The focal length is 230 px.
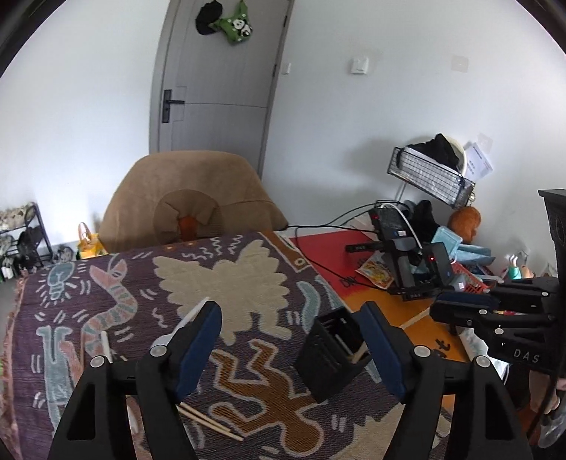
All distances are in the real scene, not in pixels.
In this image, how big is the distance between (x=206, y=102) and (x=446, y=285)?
64.15 inches

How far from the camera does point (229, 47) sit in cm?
118.5

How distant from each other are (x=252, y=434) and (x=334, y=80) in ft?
4.37

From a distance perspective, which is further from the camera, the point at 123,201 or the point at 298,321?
the point at 123,201

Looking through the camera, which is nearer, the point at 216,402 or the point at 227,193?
the point at 216,402

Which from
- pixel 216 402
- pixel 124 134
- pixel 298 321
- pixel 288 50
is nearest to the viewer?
pixel 216 402

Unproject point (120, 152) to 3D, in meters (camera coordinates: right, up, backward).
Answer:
(-1.103, 0.538, -1.223)

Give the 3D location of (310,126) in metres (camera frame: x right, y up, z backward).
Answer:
(0.156, 0.589, -1.224)

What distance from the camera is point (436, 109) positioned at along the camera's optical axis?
0.59 meters

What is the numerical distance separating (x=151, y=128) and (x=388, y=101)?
139.4cm

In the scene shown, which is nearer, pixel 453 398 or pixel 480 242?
pixel 453 398

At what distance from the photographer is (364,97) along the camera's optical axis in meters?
0.86

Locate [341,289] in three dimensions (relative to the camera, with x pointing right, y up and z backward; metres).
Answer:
(0.124, -0.125, -0.470)

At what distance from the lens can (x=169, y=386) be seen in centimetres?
6.0

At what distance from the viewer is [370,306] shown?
10.9 centimetres

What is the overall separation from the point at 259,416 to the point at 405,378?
25.4 centimetres

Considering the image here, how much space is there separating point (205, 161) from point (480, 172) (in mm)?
841

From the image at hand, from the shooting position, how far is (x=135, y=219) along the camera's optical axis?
1.850ft

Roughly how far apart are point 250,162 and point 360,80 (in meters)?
1.11

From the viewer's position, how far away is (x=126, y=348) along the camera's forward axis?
0.26 metres

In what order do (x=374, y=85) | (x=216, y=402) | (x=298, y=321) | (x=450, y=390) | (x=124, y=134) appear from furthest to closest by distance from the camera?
(x=124, y=134) → (x=374, y=85) → (x=298, y=321) → (x=216, y=402) → (x=450, y=390)

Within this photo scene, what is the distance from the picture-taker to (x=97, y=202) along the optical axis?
1.29 metres

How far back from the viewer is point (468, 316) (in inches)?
4.84
